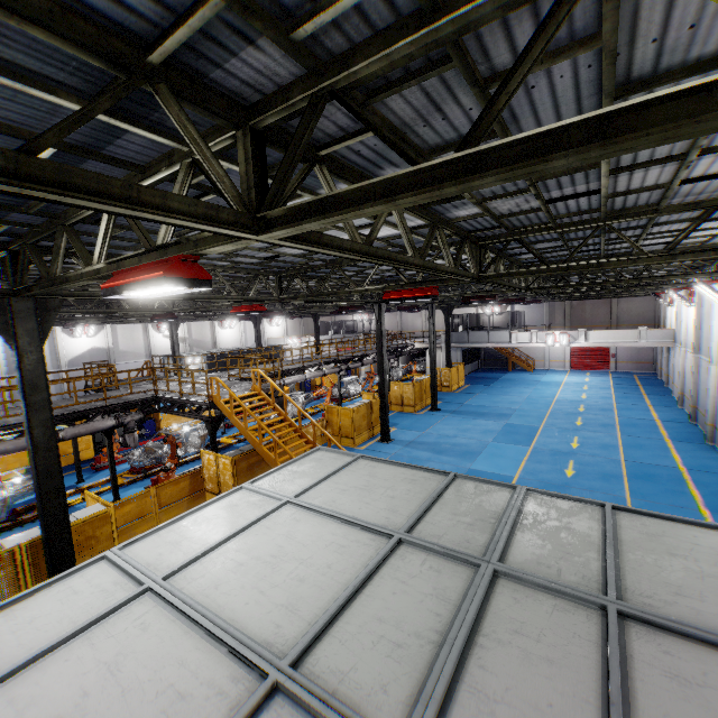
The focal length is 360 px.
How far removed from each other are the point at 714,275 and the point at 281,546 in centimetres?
1662

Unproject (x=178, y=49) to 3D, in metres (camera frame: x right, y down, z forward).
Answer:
(-1.31, -2.24, 2.61)

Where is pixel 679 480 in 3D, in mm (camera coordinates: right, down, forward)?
(12986, 4935, 14555)

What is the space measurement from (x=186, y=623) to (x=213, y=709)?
0.94m

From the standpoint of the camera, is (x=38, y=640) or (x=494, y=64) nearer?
(x=494, y=64)

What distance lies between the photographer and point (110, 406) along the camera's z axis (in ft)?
49.3

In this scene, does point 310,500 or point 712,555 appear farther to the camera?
point 310,500

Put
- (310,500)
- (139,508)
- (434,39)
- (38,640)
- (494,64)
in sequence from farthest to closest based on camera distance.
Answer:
(139,508), (310,500), (38,640), (494,64), (434,39)

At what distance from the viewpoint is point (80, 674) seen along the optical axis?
9.34 ft

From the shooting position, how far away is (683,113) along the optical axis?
176 cm

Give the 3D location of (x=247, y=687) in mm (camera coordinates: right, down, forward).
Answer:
(-833, 2449, 2680)

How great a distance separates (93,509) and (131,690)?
380 inches

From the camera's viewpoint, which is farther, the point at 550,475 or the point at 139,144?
the point at 550,475

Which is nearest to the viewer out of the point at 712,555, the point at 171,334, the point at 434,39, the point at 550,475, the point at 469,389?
the point at 434,39

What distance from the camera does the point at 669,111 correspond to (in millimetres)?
1786

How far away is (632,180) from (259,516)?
776 centimetres

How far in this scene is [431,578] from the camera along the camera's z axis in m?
3.69

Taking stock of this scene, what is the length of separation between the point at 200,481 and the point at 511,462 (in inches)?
550

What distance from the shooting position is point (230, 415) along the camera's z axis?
46.0ft

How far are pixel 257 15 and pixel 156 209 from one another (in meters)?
1.43

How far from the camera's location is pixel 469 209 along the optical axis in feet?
22.9

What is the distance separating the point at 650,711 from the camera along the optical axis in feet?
7.80

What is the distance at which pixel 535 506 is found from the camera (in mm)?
4938
